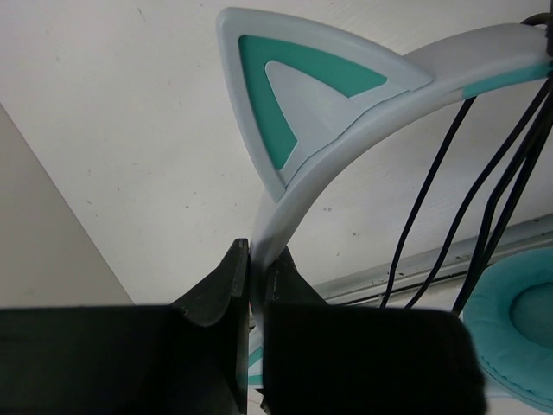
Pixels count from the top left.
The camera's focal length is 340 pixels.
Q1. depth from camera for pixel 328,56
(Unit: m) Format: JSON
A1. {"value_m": 0.081}

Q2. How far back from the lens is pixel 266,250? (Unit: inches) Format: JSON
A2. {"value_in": 4.4}

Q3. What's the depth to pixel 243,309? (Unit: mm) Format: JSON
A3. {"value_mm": 86}

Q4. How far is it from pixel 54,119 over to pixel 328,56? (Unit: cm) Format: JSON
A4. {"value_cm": 52.8}

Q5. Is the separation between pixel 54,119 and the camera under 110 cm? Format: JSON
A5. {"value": true}

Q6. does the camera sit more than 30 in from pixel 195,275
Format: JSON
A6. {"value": false}

